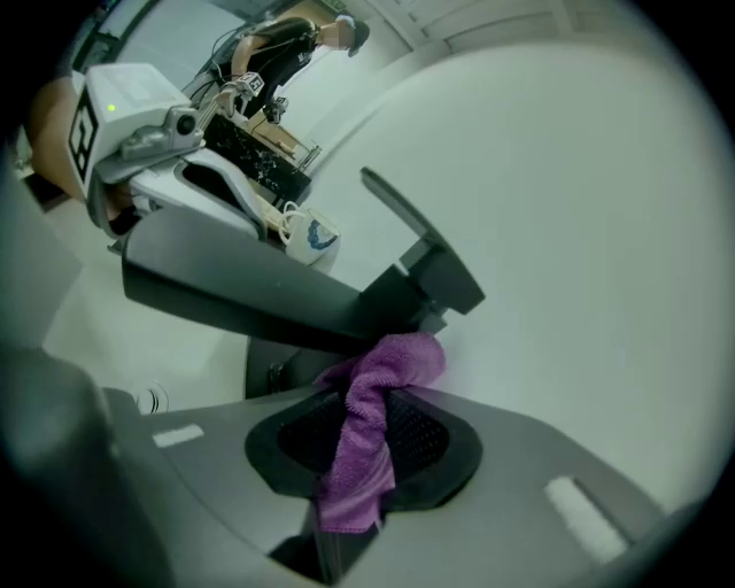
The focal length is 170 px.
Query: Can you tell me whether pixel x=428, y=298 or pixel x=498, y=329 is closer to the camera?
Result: pixel x=428, y=298
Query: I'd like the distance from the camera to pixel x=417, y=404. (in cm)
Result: 7.1
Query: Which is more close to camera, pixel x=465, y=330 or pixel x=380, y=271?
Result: pixel x=465, y=330
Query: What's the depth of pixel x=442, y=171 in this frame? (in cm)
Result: 21.4
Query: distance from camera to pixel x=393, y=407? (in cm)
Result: 8.7
